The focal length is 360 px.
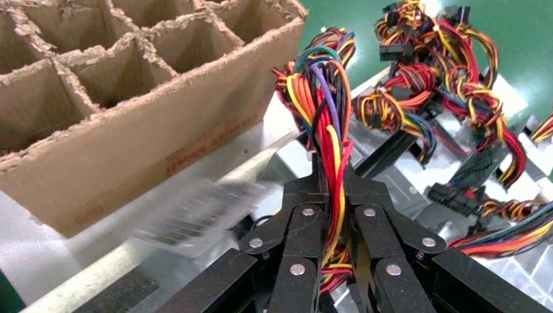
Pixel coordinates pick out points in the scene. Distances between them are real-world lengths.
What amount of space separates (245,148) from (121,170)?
27.0cm

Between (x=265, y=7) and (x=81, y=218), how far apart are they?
391 millimetres

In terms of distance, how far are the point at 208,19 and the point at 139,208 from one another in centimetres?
32.2

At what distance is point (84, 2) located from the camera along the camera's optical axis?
0.458 metres

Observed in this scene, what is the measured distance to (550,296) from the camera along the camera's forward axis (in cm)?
54.8

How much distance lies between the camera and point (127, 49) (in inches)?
17.12

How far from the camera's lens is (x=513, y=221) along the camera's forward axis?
385 millimetres

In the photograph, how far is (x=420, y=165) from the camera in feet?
1.345

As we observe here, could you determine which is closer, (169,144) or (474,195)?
(474,195)

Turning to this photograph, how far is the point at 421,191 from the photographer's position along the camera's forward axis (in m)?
0.397

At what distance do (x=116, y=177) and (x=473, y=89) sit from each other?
0.430m

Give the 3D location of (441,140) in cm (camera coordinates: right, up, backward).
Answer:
(20.3, 2.0, -42.7)

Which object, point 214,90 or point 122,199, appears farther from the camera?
point 122,199

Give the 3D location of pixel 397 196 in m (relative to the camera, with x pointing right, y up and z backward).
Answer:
(0.140, -0.046, -0.405)

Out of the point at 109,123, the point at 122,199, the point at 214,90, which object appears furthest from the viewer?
the point at 122,199

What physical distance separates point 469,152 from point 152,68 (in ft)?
1.322

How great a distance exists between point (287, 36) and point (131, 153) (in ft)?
0.808

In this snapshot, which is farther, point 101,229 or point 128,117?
point 101,229

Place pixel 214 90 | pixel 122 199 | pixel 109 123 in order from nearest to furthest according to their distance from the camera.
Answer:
pixel 109 123
pixel 214 90
pixel 122 199

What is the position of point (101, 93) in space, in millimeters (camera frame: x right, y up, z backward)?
(-219, 79, -474)

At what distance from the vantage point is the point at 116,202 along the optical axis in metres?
0.560

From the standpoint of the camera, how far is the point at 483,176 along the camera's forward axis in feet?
1.356

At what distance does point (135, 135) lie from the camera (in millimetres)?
411
